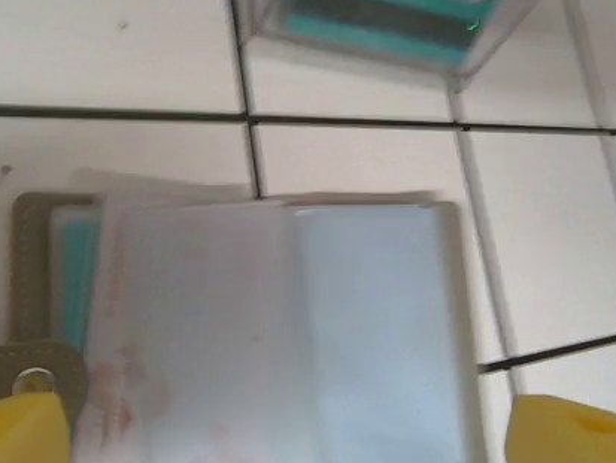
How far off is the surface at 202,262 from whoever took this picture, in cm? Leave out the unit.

17.7

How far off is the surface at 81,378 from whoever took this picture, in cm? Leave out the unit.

14.6

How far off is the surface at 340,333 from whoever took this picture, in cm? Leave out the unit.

19.5

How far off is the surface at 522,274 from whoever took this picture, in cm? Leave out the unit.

25.6

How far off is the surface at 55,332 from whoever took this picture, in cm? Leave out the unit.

15.7

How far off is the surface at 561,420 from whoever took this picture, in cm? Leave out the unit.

8.2

